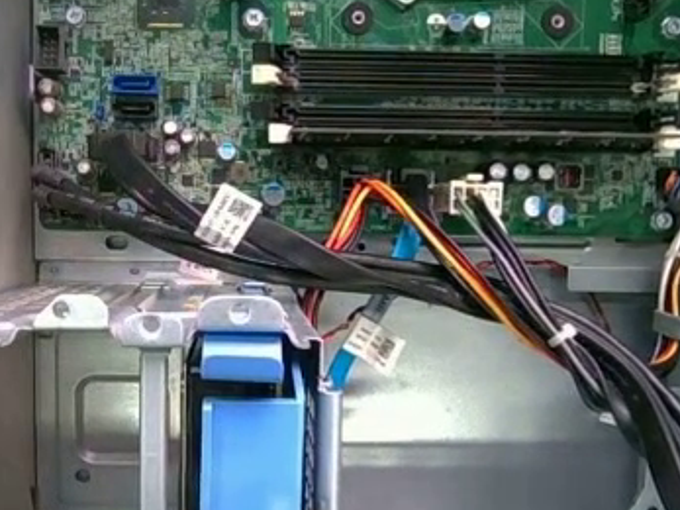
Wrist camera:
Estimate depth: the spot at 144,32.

28.6 cm

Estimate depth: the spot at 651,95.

30.1 cm

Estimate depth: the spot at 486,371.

32.8 cm

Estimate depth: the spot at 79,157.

28.2 cm

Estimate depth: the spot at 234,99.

29.1 cm

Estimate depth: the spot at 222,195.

21.9 cm

